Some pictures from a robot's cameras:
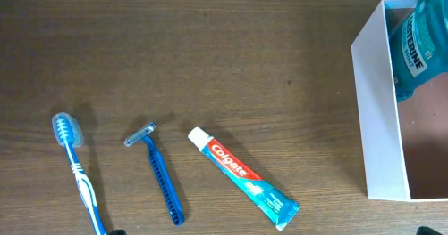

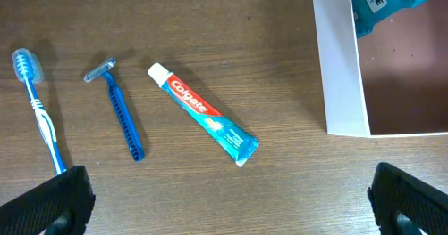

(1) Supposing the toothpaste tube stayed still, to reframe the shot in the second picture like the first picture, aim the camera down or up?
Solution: up
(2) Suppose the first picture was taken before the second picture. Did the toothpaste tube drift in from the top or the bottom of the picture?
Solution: the bottom
